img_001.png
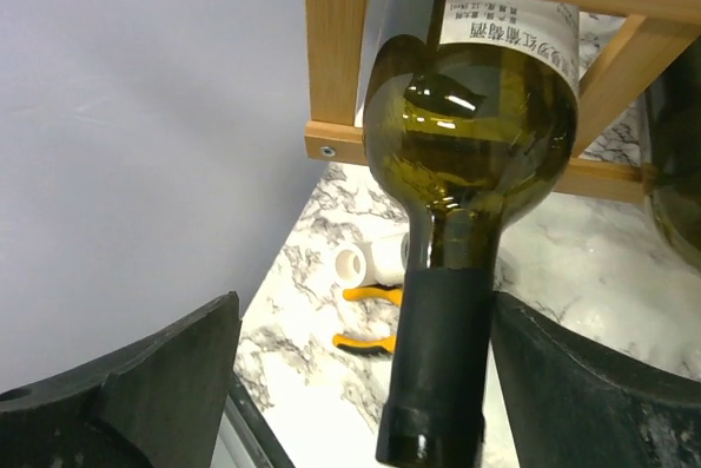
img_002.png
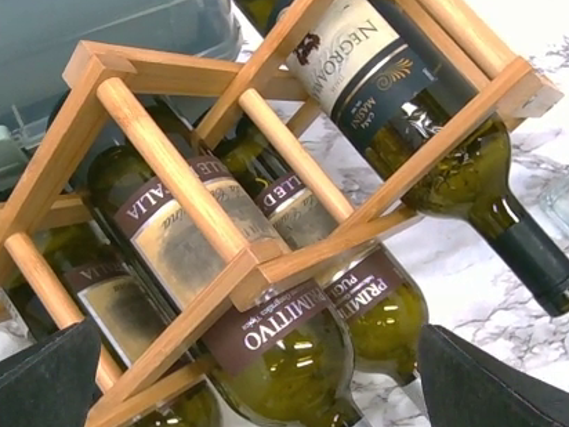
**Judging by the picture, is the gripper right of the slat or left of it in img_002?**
right

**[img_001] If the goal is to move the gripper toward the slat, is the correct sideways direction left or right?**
right

